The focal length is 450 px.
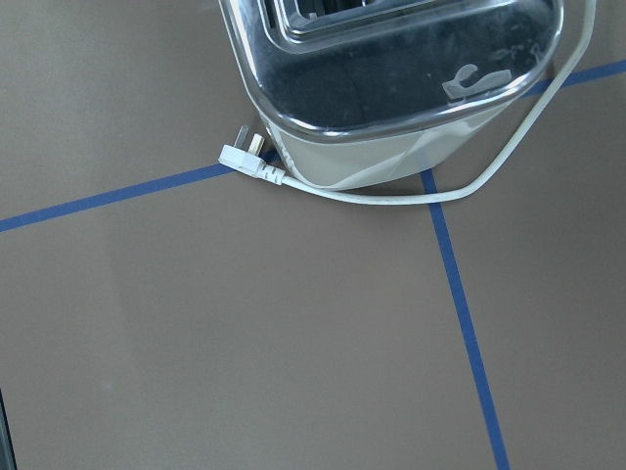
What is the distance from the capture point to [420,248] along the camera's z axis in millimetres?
378

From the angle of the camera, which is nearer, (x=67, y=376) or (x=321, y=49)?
(x=321, y=49)

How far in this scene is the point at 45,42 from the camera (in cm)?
40.0

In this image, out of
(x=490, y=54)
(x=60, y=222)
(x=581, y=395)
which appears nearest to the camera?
(x=490, y=54)

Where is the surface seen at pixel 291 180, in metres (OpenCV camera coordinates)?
(-0.017, -0.045, 0.366)

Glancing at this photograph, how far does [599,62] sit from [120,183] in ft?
1.370

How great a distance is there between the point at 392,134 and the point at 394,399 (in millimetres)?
246

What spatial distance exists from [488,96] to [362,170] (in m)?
0.105

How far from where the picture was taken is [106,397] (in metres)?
0.383

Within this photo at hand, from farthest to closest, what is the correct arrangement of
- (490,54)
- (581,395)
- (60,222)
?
1. (60,222)
2. (581,395)
3. (490,54)

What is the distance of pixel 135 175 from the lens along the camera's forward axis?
15.39 inches

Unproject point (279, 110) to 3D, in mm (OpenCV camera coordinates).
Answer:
(-15, -57, 206)

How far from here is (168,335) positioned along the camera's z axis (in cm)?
38.4

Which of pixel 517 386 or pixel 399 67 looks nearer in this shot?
pixel 399 67

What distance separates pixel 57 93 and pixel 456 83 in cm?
35.3

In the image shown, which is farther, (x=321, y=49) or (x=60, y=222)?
(x=60, y=222)

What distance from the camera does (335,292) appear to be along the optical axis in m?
0.379

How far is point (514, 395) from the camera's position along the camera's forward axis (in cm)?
36.9

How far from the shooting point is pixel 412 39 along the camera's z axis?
201 mm

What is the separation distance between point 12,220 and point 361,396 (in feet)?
1.100

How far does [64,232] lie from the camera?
1.284ft

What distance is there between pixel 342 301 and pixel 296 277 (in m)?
0.043

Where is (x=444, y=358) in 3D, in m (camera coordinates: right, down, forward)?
(0.108, 0.100, 0.373)
